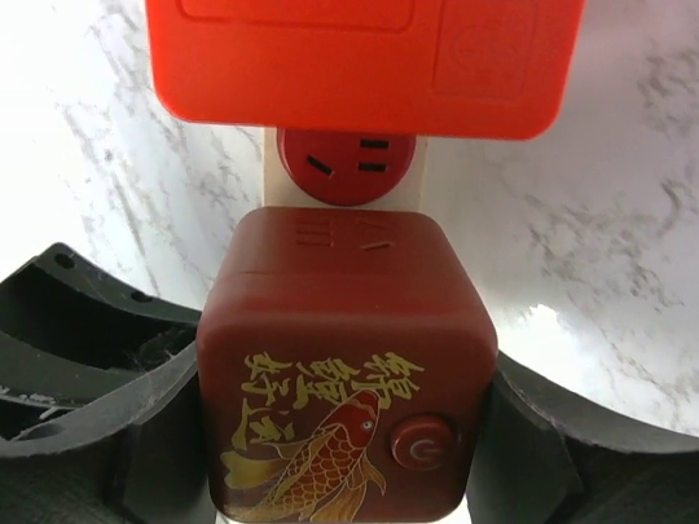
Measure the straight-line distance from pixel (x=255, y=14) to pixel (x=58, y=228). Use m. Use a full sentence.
The vector from pixel (x=255, y=14) to pixel (x=58, y=228) has a length of 0.358 m.
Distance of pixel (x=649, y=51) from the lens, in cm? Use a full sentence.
Looking through the camera, pixel (x=649, y=51) is about 11.9 cm away.
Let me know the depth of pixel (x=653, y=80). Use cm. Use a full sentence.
Pixel (x=653, y=80) sits 12.0 cm from the camera.
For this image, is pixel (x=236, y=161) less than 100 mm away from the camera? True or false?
false
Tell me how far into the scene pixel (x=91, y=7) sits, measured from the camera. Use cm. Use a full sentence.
The estimated depth of pixel (x=91, y=7) from the camera is 25.4 cm.
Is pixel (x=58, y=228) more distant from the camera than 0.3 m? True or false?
true
